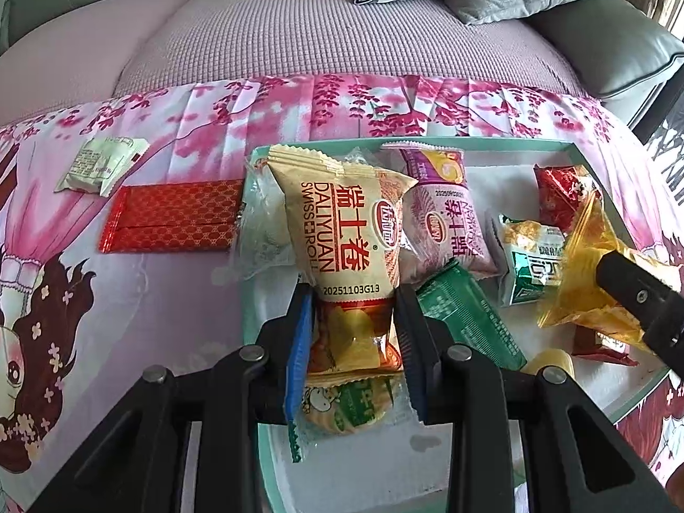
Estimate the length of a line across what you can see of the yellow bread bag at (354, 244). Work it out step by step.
Actual size ≈ 8.7 cm
Opposite edges: (340, 161), (377, 376)
Apparent size = √((377 − 340)² + (376 − 161)²) = 218 px
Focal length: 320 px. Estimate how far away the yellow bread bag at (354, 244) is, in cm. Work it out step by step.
Depth = focal length × actual size / apparent size = 320 × 8.7 / 218 = 12.8 cm
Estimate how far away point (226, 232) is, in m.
0.191
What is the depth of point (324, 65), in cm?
33.3
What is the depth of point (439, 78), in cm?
33.5
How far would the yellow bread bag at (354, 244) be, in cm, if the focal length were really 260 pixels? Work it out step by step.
Depth = focal length × actual size / apparent size = 260 × 8.7 / 218 = 10.4 cm
